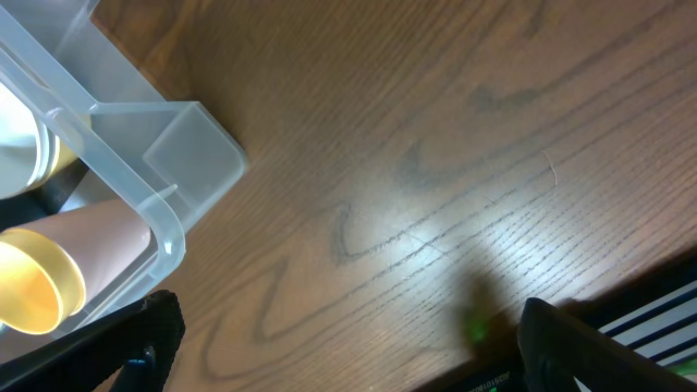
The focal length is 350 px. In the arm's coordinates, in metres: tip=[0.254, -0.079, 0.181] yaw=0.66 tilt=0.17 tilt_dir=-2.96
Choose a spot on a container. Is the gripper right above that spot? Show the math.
Container: pixel (154, 145)
Spot straight below the gripper: (383, 154)
Error right in the image: about -0.194 m
Error up in the image: about 0.001 m
Image right, in the arm's axes = (cos(yaw), sin(yaw)) = (cos(0.66), sin(0.66)) = (0.790, 0.613)
Image up, in the arm's axes = (-sin(yaw), cos(yaw)) = (-0.613, 0.790)
Move = error right * image right + error up * image up = -0.194 * (0.790, 0.613) + 0.001 * (-0.613, 0.790) = (-0.154, -0.118) m
Goal = tip + move = (0.254, -0.079) + (-0.154, -0.118) = (0.100, -0.197) m
Distance to move = sqrt((-0.154)^2 + (-0.118)^2) = 0.194 m
Lined up (within 0.02 m)? 0.194 >= 0.02, so no
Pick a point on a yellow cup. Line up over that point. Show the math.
Yellow cup: pixel (41, 282)
Spot straight below the gripper: (383, 154)
Error right in the image: about -0.211 m
Error up in the image: about -0.066 m
Image right, in the arm's axes = (cos(yaw), sin(yaw)) = (cos(0.66), sin(0.66)) = (0.790, 0.613)
Image up, in the arm's axes = (-sin(yaw), cos(yaw)) = (-0.613, 0.790)
Move = error right * image right + error up * image up = -0.211 * (0.790, 0.613) + (-0.066) * (-0.613, 0.790) = (-0.126, -0.181) m
Goal = tip + move = (0.254, -0.079) + (-0.126, -0.181) = (0.128, -0.260) m
Distance to move = sqrt((-0.126)^2 + (-0.181)^2) = 0.221 m
Lined up before the move (within 0.02 m)? 0.221 >= 0.02, so no
